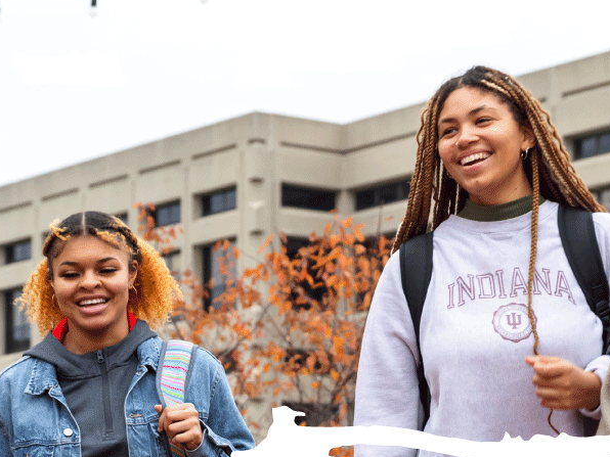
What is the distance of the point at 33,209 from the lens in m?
43.1

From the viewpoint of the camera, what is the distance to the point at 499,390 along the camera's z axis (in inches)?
146

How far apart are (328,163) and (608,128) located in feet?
28.1

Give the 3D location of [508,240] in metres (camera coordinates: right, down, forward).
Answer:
(0.49, 0.03, 3.92)

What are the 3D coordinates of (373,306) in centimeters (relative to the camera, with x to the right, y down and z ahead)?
(17, 19, 397)

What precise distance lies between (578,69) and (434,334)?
27.8m

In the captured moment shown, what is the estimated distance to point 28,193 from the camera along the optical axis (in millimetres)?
43480

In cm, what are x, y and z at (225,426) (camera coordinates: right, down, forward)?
(-20, 49, 409)

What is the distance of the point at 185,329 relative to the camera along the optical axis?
2131 centimetres

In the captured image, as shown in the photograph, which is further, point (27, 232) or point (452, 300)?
point (27, 232)

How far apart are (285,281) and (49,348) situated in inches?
617

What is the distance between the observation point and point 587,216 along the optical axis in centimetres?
392

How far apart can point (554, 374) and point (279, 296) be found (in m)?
16.5

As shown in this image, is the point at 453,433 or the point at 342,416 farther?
the point at 342,416

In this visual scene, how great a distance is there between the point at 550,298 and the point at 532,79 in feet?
97.4

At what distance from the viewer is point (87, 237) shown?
164 inches

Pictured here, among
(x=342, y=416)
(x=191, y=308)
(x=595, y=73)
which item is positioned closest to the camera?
(x=342, y=416)

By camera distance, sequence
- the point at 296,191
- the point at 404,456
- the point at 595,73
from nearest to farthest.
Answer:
1. the point at 404,456
2. the point at 595,73
3. the point at 296,191

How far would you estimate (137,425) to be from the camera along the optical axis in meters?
4.02

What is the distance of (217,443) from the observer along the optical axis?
3.96m

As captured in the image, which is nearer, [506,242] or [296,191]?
[506,242]

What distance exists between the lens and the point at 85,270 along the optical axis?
4.14 metres

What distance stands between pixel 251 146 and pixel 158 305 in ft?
110
